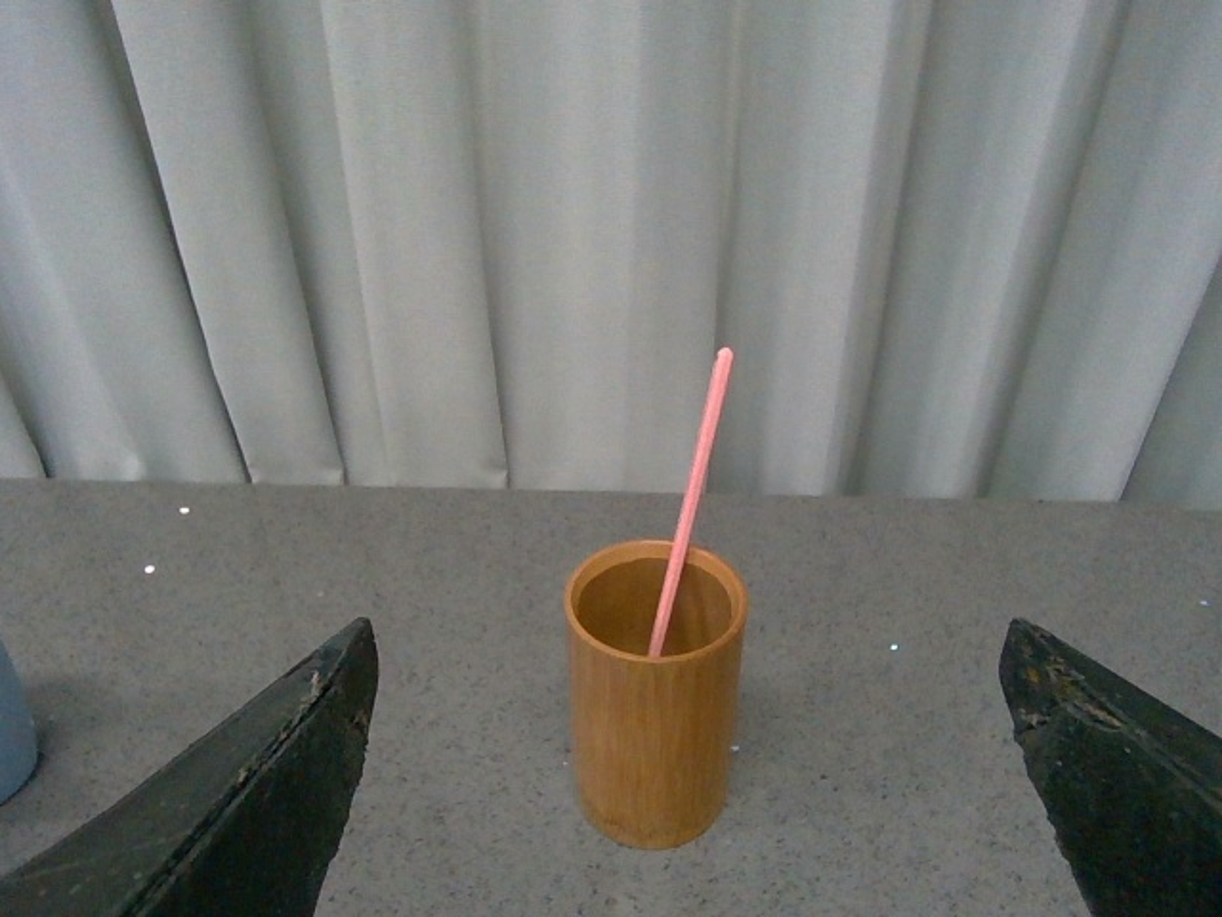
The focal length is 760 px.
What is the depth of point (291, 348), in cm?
58.7
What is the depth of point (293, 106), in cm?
52.4
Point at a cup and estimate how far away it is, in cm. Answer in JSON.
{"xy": [652, 717], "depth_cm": 32.3}
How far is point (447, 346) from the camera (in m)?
0.580
